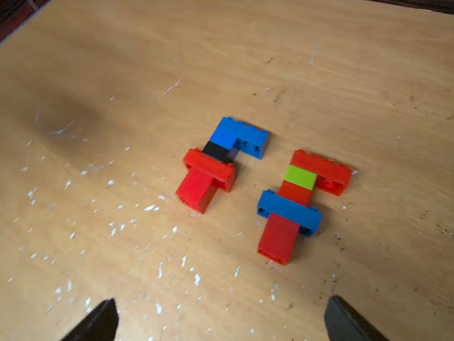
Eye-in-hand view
How far am I from the lime green brick at (299,177), measured at the fingertips?
7.4 in.
If the gripper were to line up with the lego at (290,210), would it shift left or right?
Right.
